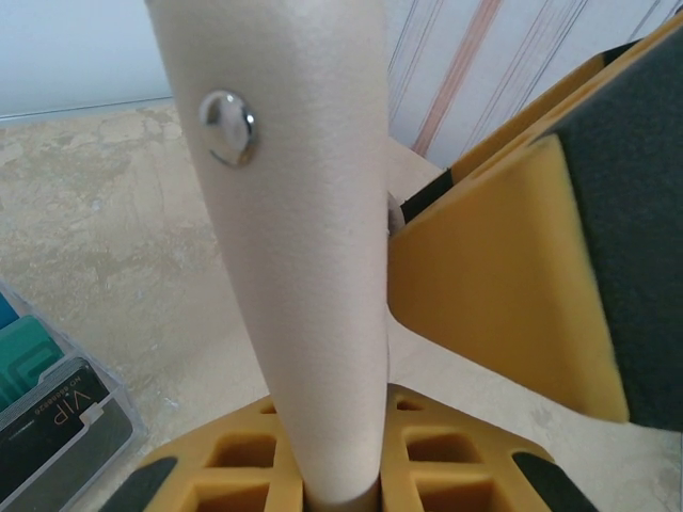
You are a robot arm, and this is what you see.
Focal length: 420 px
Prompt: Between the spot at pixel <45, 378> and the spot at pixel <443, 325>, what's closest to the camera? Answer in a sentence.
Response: The nearer to the camera, of the spot at pixel <45, 378> and the spot at pixel <443, 325>, is the spot at pixel <443, 325>.

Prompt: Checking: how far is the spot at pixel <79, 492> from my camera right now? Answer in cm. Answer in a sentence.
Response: Seen from the camera, the spot at pixel <79, 492> lies at a depth of 22.5 cm.

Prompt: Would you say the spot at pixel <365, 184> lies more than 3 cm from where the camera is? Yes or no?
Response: Yes.

